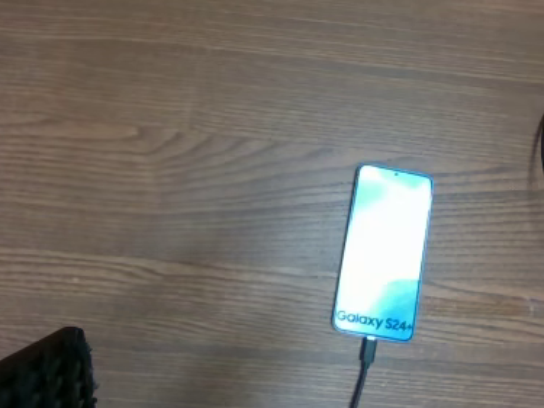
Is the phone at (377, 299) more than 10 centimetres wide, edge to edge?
No.
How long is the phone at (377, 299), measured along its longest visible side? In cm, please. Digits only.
15.6
